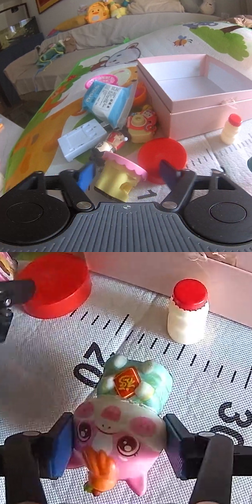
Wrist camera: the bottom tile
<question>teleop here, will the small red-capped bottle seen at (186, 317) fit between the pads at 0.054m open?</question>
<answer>Yep.</answer>
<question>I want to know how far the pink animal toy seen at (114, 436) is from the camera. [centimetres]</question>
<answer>Roughly 12.1cm from the viewpoint.</answer>
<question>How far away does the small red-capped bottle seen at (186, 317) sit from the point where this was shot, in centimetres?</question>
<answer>Around 19.4cm.</answer>
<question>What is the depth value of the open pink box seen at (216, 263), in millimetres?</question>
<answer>Depth: 190mm.</answer>
